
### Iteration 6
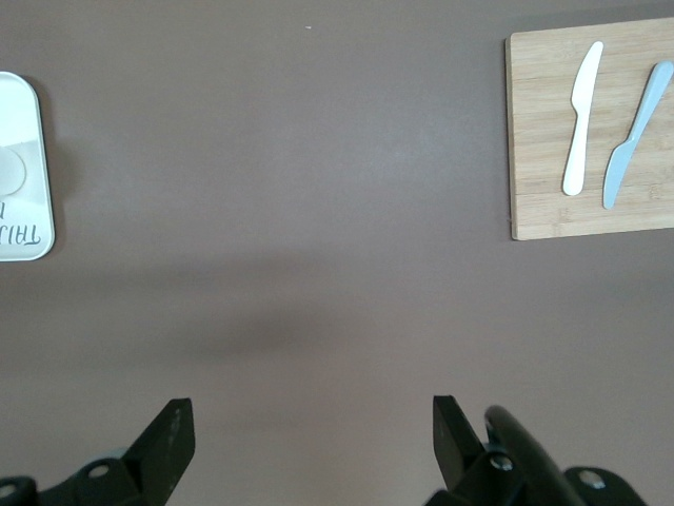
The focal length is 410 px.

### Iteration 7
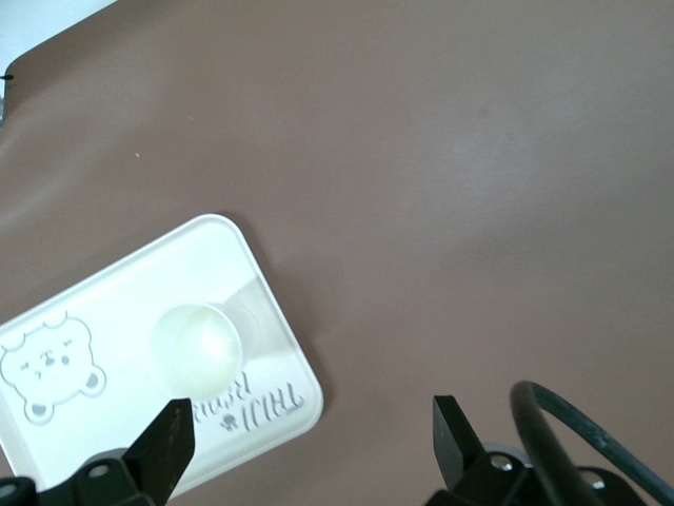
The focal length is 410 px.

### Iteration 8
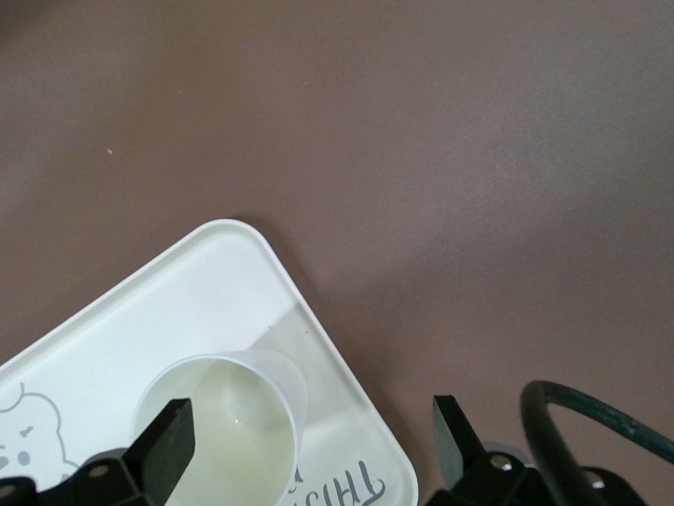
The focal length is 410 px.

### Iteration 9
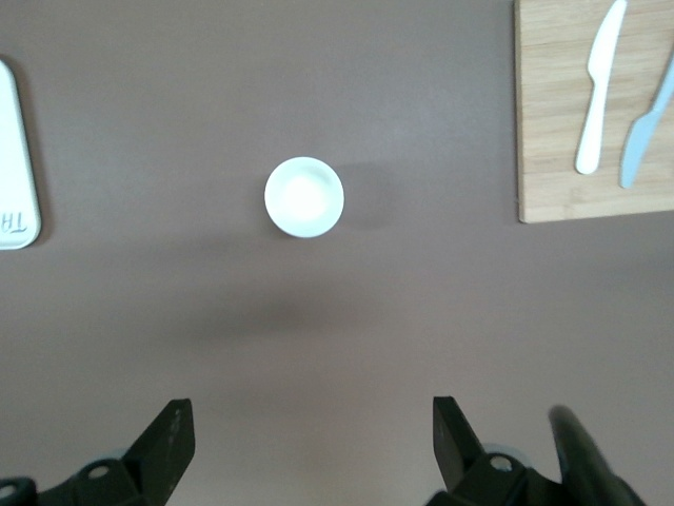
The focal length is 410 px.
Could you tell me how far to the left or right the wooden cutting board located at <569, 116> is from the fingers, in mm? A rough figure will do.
right: 260

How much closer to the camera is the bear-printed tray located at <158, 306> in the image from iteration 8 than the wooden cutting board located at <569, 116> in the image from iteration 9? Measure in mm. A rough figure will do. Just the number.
167

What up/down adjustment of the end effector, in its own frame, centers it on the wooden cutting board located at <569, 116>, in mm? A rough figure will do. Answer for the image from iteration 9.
up: 176

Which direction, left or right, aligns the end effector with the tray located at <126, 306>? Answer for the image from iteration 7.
left

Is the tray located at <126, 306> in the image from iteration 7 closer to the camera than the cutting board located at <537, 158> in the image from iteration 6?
Yes.

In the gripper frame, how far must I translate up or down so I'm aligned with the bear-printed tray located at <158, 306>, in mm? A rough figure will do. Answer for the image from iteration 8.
up: 14

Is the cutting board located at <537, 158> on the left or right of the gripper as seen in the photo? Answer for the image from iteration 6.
right

